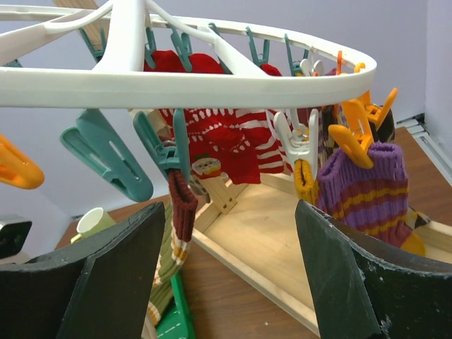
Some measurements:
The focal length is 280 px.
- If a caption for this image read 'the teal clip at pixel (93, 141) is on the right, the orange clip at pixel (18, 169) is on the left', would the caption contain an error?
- no
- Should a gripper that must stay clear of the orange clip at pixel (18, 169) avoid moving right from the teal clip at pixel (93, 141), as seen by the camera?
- no
